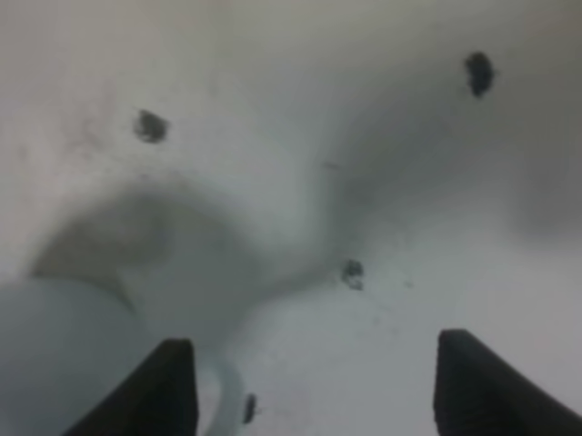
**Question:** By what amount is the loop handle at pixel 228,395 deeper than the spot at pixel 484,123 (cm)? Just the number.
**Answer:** 4.0

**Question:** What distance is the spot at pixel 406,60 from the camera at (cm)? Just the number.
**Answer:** 15.0

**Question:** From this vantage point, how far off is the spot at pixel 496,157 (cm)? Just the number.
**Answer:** 15.7

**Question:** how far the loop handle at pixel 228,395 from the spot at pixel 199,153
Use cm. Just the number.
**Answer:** 8.6

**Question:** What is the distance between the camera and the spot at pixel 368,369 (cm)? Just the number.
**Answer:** 18.5

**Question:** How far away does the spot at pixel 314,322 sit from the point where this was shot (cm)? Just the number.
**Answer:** 18.1

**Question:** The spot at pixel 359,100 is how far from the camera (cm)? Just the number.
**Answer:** 15.5

